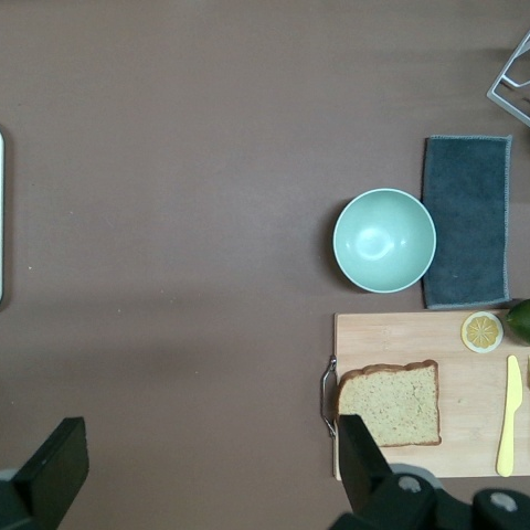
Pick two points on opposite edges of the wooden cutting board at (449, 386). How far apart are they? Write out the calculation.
Real size ~ 23.5 cm
Endpoints: (449, 311), (449, 476)
Apparent size = 476 - 311 = 165 px
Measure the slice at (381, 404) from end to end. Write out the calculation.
Real size ~ 13.6 cm
Endpoints: (338, 406), (437, 402)
Apparent size = sqrt((437 - 338)**2 + (406 - 402)**2) = 99 px
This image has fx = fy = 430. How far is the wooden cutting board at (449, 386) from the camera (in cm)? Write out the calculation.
Depth = focal length * real size / apparent size = 430 * 23.5 / 165 = 61.2 cm
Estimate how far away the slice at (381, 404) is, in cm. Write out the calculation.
Depth = focal length * real size / apparent size = 430 * 13.6 / 99 = 59.1 cm
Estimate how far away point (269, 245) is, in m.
0.591
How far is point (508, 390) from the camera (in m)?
0.598
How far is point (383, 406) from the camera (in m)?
0.594
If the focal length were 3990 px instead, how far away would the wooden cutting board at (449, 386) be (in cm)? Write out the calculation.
Depth = focal length * real size / apparent size = 3990 * 23.5 / 165 = 568.3 cm
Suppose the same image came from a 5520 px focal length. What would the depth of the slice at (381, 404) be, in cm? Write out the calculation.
Depth = focal length * real size / apparent size = 5520 * 13.6 / 99 = 758.3 cm
